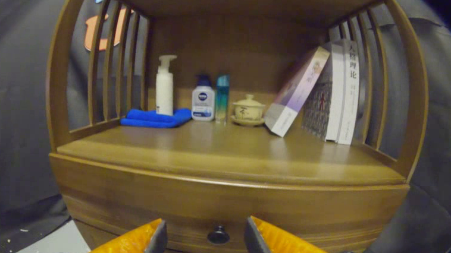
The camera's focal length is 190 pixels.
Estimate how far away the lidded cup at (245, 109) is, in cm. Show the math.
Physical span: about 7.2 cm
Edges: (233, 108), (263, 111)
Apparent span = sqrt((263 - 233)^2 + (111 - 108)^2) = 30 px
Distance = focal length * physical span / apparent span = 190 * 7.2 / 30 = 45.6 cm
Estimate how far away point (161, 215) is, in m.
0.211
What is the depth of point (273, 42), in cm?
42.3
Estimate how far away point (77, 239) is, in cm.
70.7
